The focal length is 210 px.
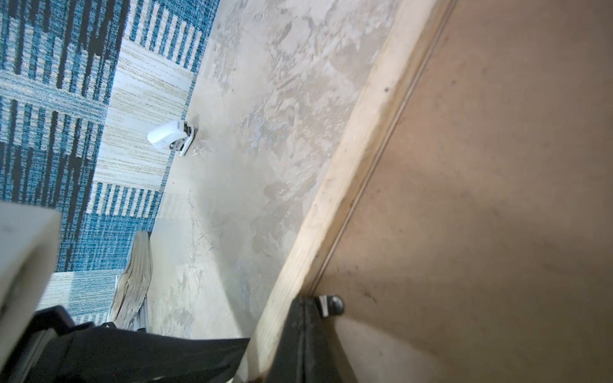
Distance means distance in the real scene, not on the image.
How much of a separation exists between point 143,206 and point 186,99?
0.246m

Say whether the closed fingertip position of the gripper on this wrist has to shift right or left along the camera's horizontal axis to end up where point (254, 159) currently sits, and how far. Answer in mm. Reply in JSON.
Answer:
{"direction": "left", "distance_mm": 40}

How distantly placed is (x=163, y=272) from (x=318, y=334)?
0.342 metres

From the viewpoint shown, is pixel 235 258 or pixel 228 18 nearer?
pixel 235 258

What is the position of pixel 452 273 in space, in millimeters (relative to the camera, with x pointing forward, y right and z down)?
(70, 48, 26)

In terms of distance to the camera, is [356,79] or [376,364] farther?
[356,79]

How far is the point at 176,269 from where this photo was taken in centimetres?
28.3

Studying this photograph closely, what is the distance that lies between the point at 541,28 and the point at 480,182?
0.045 m

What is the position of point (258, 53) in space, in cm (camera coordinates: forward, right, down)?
(20.3, -4.2, -12.0)

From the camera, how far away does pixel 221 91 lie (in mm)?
259

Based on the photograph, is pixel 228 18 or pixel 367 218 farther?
pixel 228 18

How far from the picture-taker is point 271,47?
186 mm

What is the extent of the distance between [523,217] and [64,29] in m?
0.533

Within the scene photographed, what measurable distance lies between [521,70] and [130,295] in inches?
20.26

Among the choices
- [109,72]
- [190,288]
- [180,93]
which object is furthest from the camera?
[180,93]

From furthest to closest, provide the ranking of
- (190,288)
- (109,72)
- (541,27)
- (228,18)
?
(109,72) → (228,18) → (190,288) → (541,27)

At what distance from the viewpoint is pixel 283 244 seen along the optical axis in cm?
13.6

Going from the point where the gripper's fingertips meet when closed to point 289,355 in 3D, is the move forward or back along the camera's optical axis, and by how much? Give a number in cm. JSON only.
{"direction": "back", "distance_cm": 3.1}

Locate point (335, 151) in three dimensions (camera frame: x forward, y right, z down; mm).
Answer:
(117, 17, -19)

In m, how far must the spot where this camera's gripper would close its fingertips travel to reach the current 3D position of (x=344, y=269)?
0.026

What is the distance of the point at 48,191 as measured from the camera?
0.386 meters

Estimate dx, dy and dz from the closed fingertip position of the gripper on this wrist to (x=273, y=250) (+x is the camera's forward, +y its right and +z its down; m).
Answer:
(0.048, -0.019, -0.013)

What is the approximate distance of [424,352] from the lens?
7.1 cm

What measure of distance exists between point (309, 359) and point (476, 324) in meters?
0.050

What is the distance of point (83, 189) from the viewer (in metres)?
0.413

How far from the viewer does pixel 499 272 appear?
0.062m

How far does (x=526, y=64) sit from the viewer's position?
6.5cm
